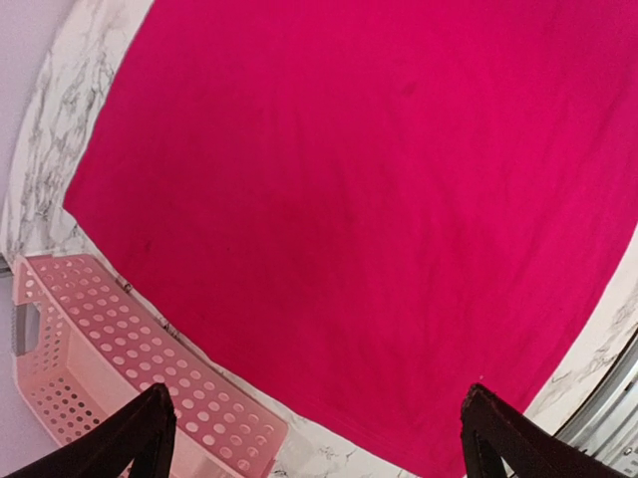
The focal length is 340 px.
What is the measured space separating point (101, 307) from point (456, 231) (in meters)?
0.28

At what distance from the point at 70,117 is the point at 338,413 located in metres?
0.41

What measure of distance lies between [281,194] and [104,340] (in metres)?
0.18

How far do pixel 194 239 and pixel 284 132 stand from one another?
0.364 feet

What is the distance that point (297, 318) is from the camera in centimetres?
24.3

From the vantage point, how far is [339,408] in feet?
0.79

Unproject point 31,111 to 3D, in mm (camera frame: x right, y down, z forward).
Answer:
(-389, -168, 330)

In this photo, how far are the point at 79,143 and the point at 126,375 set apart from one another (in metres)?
0.25

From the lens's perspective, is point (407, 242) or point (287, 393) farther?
point (287, 393)

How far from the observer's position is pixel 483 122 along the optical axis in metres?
0.20

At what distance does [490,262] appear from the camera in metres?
0.20

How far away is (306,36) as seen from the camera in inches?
8.70

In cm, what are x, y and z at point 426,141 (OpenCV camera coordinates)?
(7.1, -6.0, 20.7)

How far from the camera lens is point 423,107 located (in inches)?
8.06

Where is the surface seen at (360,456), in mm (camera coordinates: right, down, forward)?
(37, 187, 242)

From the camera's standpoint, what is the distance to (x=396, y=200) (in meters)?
0.22

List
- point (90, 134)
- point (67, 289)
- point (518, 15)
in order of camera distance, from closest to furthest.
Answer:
point (518, 15) < point (67, 289) < point (90, 134)

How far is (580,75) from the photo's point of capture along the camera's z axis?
0.17m

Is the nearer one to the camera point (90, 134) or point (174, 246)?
point (174, 246)

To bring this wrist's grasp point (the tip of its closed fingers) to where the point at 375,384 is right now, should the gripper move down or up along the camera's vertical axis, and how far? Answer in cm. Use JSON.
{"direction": "down", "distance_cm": 5.8}

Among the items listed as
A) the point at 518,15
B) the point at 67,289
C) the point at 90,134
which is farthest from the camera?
the point at 90,134

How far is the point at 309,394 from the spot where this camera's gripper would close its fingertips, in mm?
171

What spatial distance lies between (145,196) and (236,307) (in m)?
0.13

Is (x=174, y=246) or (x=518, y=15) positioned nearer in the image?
(x=518, y=15)

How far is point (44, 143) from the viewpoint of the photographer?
321 mm

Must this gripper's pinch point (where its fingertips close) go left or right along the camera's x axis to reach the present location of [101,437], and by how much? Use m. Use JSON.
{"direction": "left", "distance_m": 0.051}

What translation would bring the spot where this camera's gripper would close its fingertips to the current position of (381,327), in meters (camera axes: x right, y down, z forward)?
(0.045, 0.012, 0.134)
